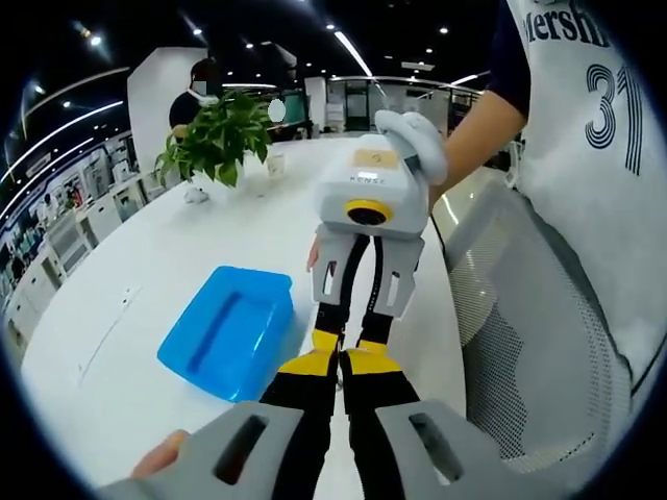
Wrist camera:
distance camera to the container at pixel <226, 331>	0.257 metres
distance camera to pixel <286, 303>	0.261 metres
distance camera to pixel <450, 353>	0.222 metres
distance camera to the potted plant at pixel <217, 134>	0.441 metres
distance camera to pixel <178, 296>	0.309 metres
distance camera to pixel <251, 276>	0.285 metres
